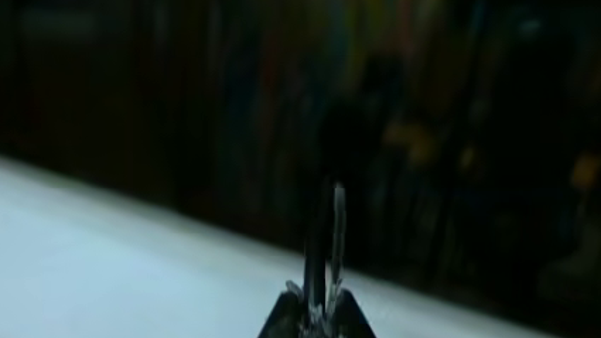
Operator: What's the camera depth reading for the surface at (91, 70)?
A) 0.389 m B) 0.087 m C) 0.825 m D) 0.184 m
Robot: C)
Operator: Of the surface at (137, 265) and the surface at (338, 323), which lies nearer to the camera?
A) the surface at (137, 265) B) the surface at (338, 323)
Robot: B)
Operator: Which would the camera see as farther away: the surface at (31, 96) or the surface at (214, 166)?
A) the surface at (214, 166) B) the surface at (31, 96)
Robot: B)
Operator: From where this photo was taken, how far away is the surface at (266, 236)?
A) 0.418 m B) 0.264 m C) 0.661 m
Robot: C)
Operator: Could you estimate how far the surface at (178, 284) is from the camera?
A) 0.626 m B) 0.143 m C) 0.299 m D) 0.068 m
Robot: A)
